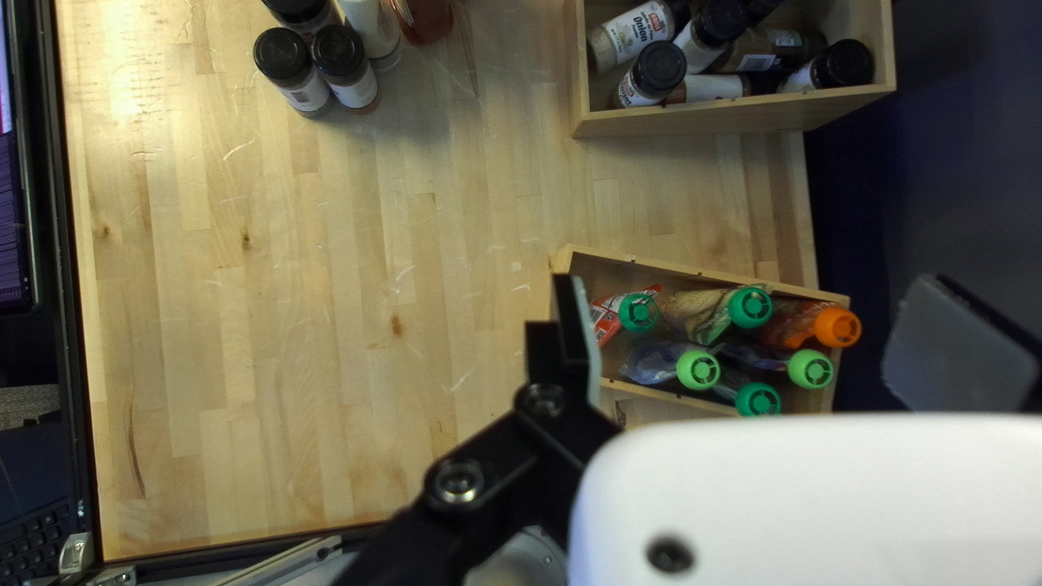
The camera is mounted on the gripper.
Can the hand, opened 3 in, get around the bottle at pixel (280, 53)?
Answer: yes
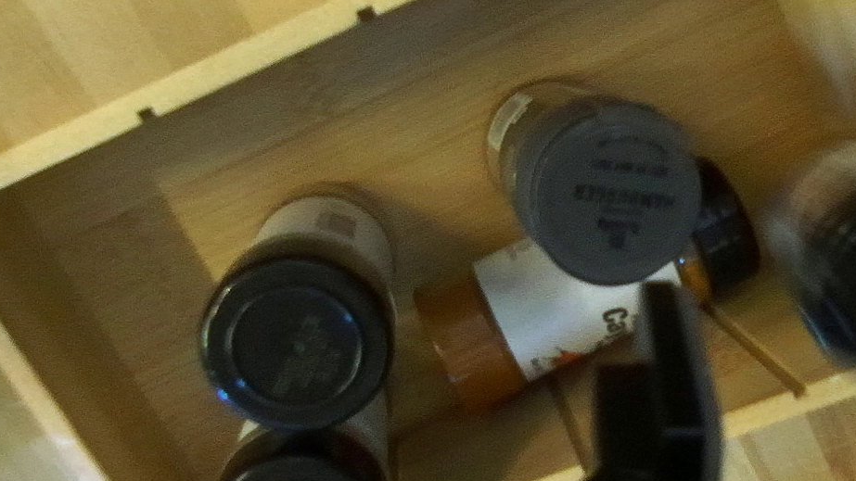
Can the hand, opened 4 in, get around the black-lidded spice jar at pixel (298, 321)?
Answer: yes
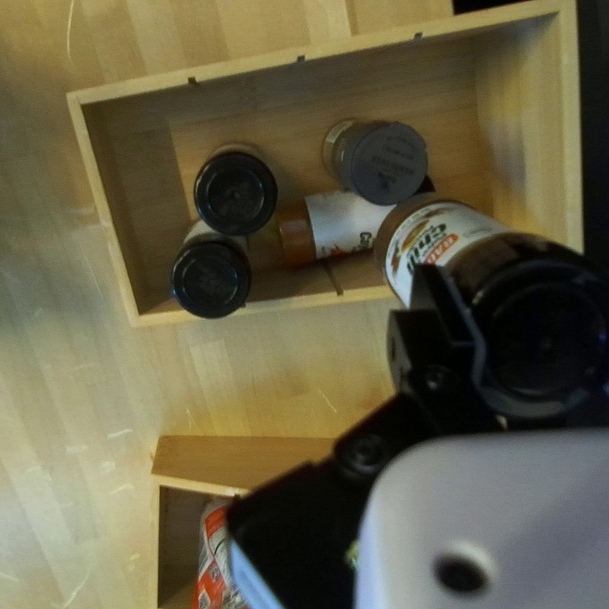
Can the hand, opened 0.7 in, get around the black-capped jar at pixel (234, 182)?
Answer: no
